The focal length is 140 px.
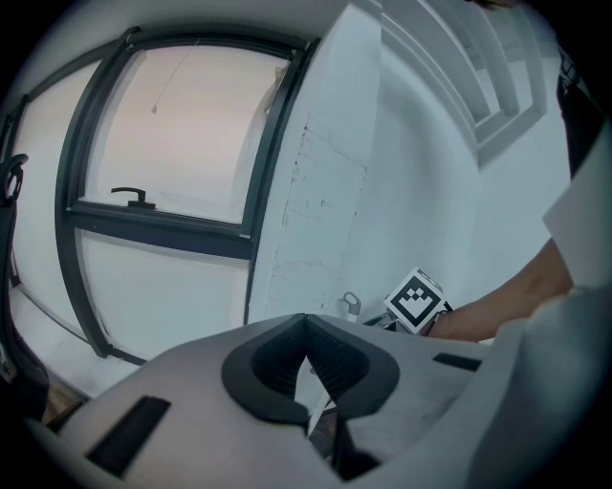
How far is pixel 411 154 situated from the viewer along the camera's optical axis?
269mm

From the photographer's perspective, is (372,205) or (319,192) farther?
(372,205)

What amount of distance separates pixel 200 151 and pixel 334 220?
1.663 ft

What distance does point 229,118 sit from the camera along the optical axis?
1.208 feet

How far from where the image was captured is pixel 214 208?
1.427 feet

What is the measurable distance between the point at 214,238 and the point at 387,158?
19.79 inches

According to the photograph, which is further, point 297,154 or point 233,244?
point 233,244

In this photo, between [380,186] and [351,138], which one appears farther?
[380,186]

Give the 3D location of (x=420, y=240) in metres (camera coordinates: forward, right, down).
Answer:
(0.349, 0.326, -0.011)

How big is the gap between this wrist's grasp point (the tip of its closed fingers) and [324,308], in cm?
13.4

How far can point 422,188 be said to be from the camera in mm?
306

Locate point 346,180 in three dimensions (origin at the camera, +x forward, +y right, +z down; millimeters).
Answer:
(184, 56, -88)

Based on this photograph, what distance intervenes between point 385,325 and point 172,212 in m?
0.656

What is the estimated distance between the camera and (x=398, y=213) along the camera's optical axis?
0.292 meters

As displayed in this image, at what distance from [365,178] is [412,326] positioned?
25.1cm

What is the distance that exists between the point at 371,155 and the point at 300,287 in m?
0.266

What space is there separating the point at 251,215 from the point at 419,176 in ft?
1.579

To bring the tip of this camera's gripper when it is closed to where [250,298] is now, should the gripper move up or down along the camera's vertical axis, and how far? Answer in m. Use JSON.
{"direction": "down", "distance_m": 0.130}

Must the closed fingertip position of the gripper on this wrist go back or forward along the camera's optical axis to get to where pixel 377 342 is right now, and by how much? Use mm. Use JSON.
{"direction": "back", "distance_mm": 52}

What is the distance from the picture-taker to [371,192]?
253 mm

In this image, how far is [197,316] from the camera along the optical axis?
18.96 inches

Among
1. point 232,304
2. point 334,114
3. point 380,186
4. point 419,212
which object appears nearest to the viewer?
point 334,114

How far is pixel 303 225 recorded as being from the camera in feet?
0.590

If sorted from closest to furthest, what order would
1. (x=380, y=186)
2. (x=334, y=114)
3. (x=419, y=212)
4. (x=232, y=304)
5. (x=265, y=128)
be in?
(x=334, y=114)
(x=380, y=186)
(x=419, y=212)
(x=265, y=128)
(x=232, y=304)

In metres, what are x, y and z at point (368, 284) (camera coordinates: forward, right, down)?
(0.311, 0.145, 0.092)

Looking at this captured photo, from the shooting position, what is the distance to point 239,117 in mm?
378

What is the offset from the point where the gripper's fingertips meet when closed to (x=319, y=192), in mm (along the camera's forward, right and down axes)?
(66, 10, -119)
